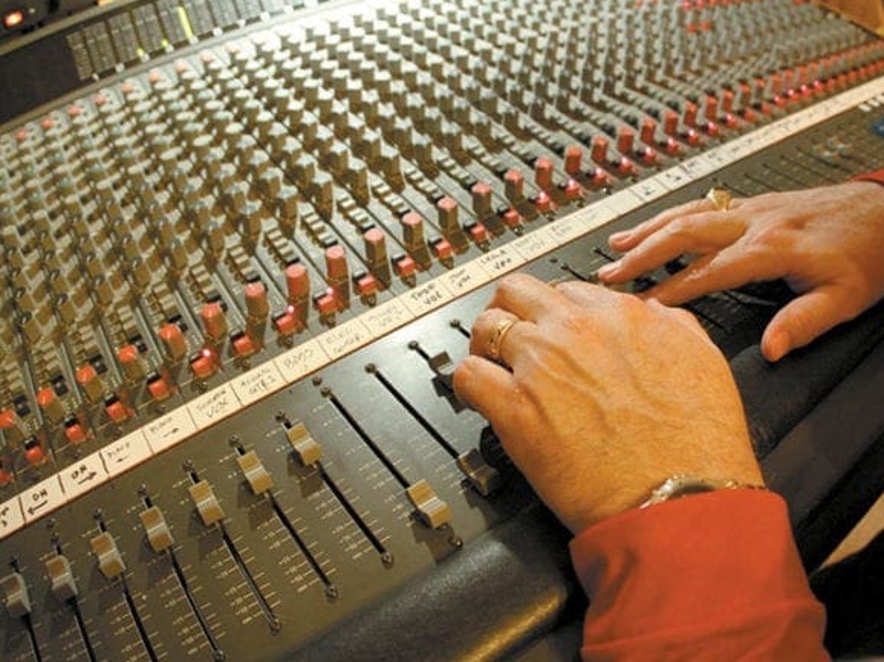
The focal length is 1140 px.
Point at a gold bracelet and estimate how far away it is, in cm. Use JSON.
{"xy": [693, 488], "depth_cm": 54.6}
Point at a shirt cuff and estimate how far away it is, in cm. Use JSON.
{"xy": [696, 575], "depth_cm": 51.9}
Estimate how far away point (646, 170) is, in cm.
80.8
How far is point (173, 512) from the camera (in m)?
0.584
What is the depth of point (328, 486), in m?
0.595
